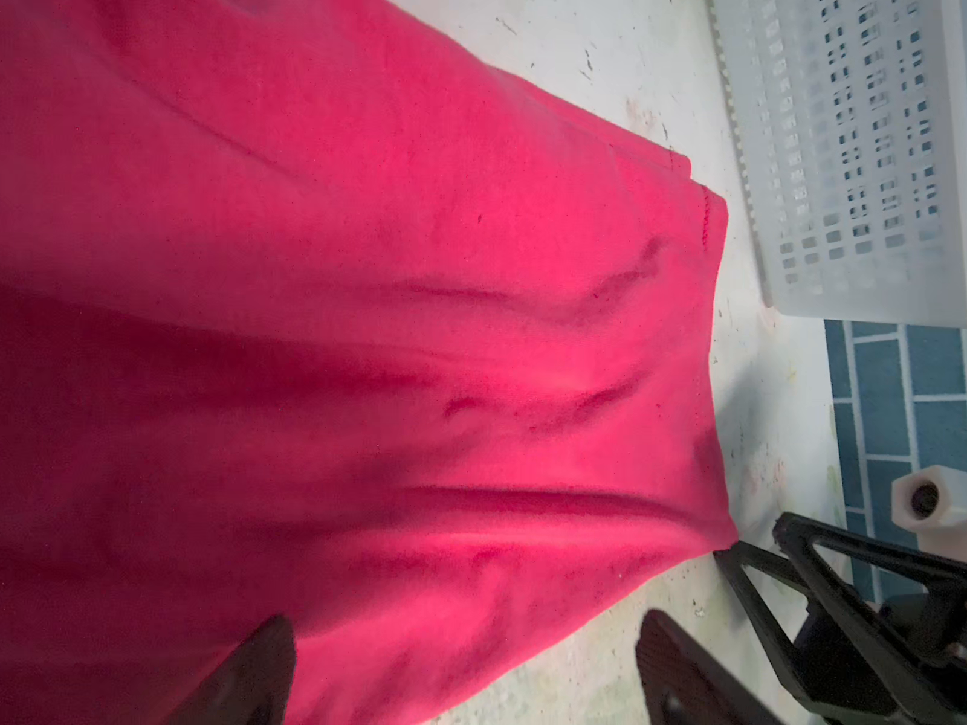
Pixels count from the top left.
would moving the gripper left put more distance between it and the pink fabric at (306, 293)? nope
Should the gripper be moved down or up in the picture so that it moves toward the white perforated plastic basket at (854, 81)? up
Versus the pink fabric at (306, 293), is the white perforated plastic basket at (854, 81) further right or further left in the image? right
As seen in this image, should the gripper go up or down to move away from the pink fabric at (306, 293)? down
The pink fabric at (306, 293) is where the white perforated plastic basket at (854, 81) needs to go. Does it have to move closer to the camera or farther from the camera? closer
